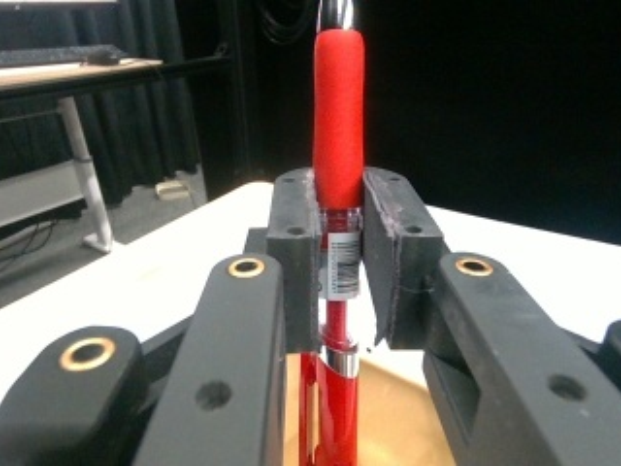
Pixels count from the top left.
the pen at (x=336, y=241) distance from viewpoint = 9.7 centimeters
depth at point (x=326, y=352) = 10.4 centimeters
depth to point (x=400, y=412) = 15.3 centimeters
